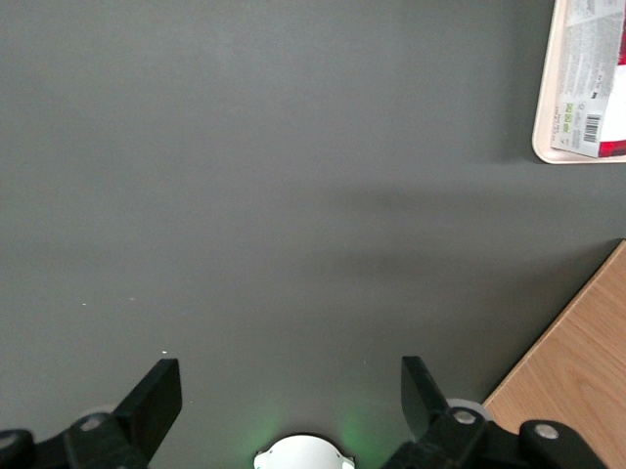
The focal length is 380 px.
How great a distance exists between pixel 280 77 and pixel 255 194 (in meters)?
0.157

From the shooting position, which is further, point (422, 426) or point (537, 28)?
point (537, 28)

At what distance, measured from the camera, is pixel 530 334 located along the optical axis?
59.7 centimetres

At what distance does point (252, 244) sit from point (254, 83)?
0.727 ft

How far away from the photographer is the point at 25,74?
48.7 cm

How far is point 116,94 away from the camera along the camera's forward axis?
49.2 centimetres

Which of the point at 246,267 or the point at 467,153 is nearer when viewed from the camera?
the point at 467,153

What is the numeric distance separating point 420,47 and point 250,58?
0.209 metres

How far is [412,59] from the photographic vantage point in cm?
46.5

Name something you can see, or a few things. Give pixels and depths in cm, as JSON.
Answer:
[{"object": "box", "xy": [587, 72], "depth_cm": 43.9}]

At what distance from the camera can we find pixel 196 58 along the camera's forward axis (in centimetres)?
47.3

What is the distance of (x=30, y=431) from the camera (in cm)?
70.9

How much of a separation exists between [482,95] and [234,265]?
0.412m

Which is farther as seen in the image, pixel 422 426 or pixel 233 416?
pixel 233 416

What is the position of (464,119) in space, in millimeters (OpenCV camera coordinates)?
(192, -155, 488)

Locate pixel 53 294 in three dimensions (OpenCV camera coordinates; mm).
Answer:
(-420, 88, 602)

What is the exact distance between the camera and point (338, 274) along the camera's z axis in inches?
22.54

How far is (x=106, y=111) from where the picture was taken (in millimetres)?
500
